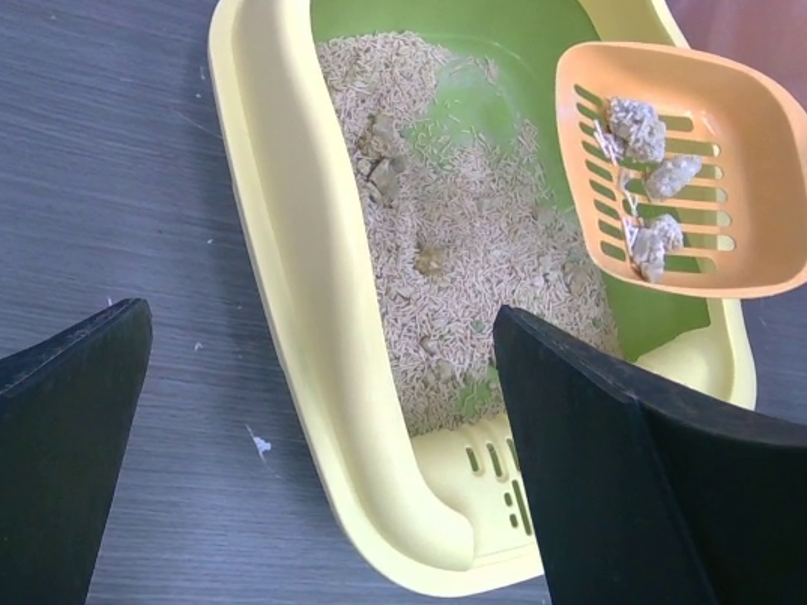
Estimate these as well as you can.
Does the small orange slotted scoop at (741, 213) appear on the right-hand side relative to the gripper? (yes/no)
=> Yes.
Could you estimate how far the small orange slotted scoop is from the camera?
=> Around 0.241 meters.
